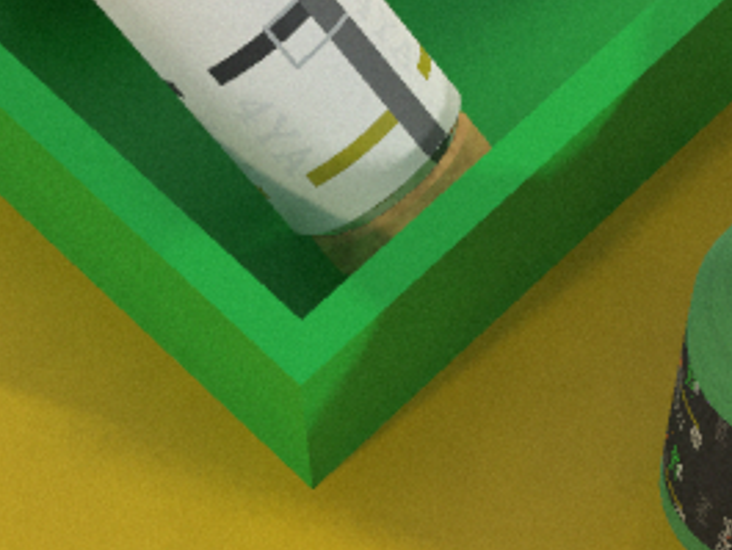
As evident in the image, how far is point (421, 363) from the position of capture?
810mm

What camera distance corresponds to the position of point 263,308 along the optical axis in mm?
756

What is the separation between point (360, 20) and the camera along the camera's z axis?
0.782 metres

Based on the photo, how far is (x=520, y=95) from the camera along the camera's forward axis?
0.863 meters

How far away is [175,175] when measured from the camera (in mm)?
855

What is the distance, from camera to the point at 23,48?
87.5 centimetres
